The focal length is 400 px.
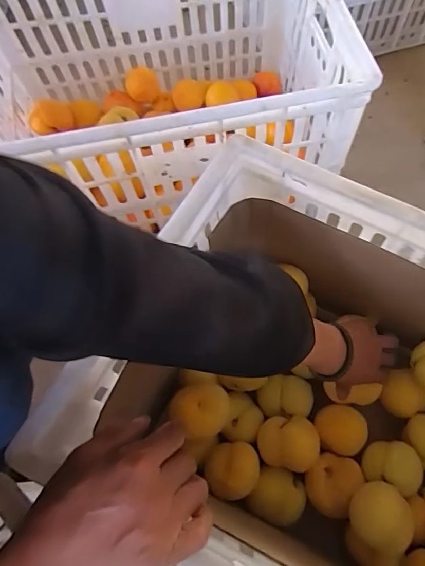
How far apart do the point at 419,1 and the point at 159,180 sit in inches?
28.55

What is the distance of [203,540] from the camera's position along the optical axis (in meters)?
0.280

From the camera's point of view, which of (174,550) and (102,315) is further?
(174,550)

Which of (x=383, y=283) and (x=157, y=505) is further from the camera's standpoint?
(x=383, y=283)

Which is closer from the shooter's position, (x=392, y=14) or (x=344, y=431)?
(x=344, y=431)

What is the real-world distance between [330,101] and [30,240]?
1.278ft

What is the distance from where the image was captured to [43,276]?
20.8 cm

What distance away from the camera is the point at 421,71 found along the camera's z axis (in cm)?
85.0

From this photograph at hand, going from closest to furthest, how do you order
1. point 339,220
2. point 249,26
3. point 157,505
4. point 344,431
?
point 157,505 → point 339,220 → point 344,431 → point 249,26

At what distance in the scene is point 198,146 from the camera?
51.0cm

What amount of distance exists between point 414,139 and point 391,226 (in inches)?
21.76

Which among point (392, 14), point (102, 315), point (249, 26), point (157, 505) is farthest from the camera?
point (392, 14)

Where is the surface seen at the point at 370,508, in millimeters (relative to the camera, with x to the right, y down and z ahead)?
(180, 252, 448)

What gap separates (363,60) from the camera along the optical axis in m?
0.458

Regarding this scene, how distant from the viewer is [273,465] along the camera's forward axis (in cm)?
50.5

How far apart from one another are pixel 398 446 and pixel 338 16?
558mm

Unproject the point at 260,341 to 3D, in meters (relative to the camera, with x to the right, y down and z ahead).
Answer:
(0.037, 0.042, 0.293)

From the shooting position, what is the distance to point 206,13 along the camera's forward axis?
664 mm

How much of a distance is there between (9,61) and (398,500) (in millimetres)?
848

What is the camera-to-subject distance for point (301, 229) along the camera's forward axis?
1.512 feet

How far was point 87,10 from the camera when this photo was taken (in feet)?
2.060

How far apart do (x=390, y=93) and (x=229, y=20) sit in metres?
0.389

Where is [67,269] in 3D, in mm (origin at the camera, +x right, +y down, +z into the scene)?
(-69, -8, 211)
